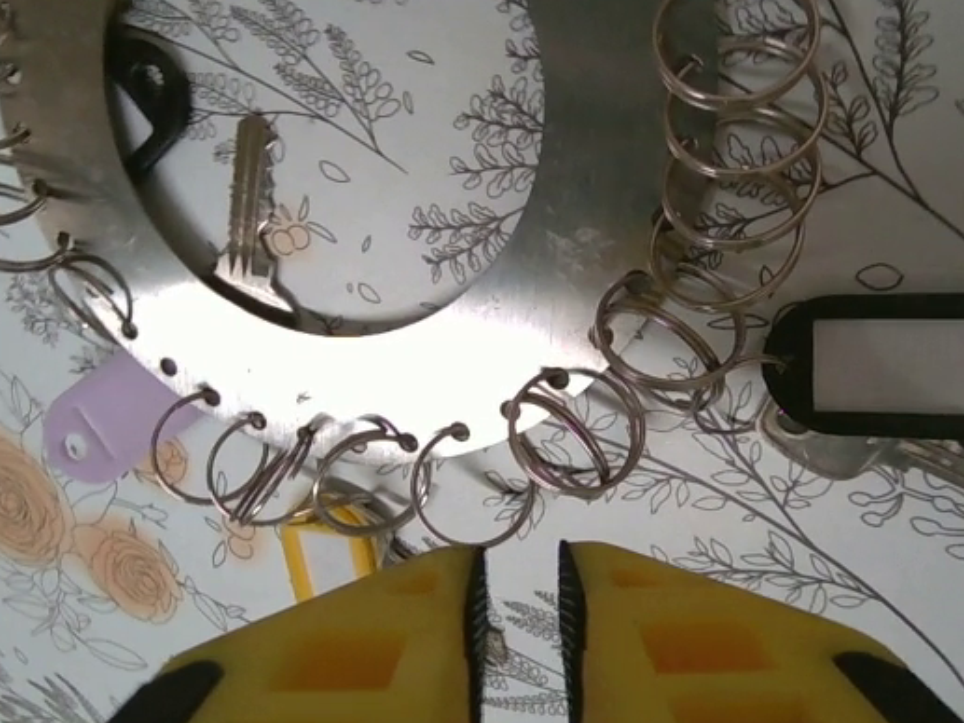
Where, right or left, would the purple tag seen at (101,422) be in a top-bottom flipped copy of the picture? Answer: left
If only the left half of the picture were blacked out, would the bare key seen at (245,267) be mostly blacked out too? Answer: yes
